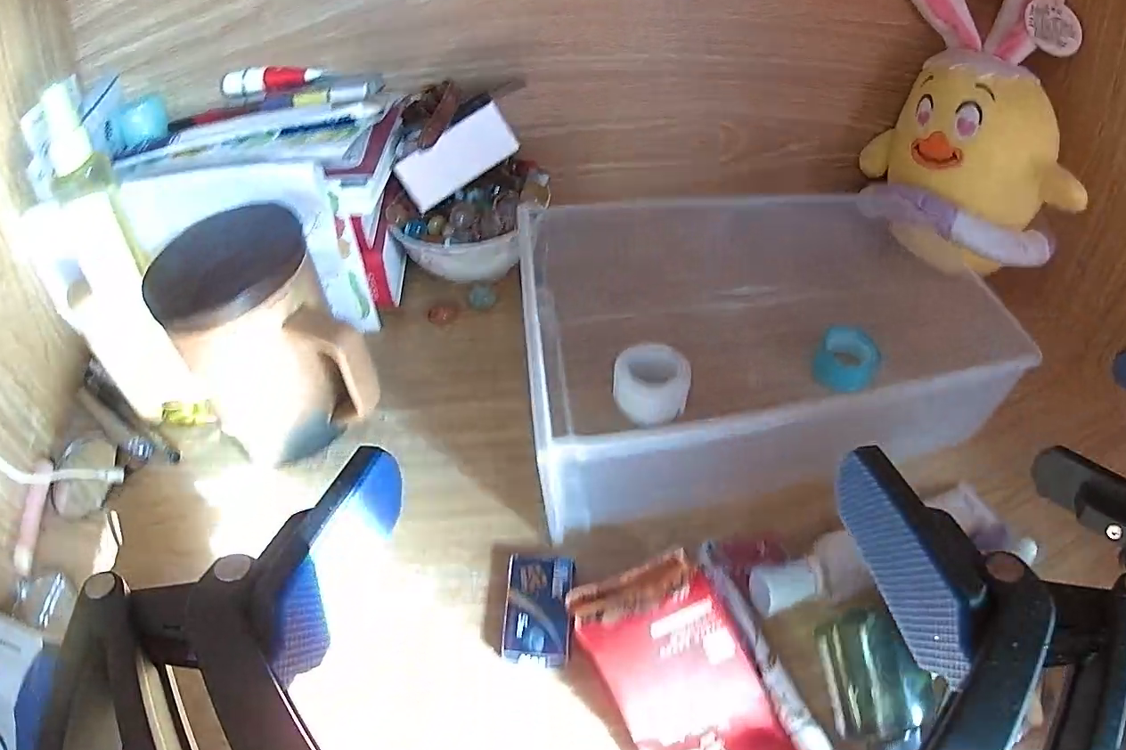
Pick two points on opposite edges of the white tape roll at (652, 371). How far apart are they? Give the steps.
Actual size ~ 3.9 cm
Opposite edges: (613, 385), (689, 385)
Size in the image = 689 - 613 = 76 px
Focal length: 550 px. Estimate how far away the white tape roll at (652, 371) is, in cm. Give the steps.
Distance = focal length * actual size / size in the image = 550 * 3.9 / 76 = 28.2 cm
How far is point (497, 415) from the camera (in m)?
0.286
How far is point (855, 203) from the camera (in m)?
0.336
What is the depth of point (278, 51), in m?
0.297
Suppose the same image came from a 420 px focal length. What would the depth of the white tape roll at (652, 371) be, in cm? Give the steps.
Distance = focal length * actual size / size in the image = 420 * 3.9 / 76 = 21.6 cm
